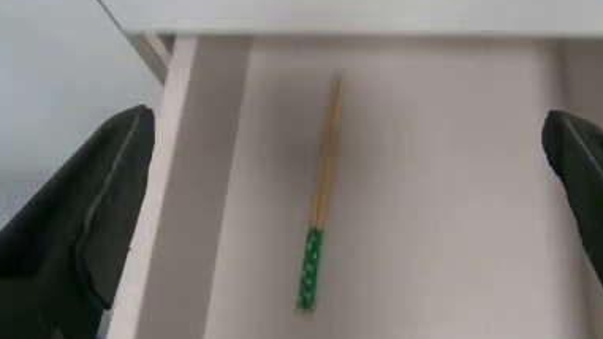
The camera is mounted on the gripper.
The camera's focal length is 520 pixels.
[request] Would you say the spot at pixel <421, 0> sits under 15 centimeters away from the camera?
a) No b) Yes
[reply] a) No
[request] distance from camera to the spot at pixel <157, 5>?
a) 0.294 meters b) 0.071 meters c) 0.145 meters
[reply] a) 0.294 meters
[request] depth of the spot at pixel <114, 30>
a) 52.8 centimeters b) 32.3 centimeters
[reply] b) 32.3 centimeters
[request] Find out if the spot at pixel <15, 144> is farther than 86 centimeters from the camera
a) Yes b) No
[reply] b) No
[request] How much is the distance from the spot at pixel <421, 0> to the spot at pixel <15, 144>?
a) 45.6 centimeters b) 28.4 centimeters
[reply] a) 45.6 centimeters
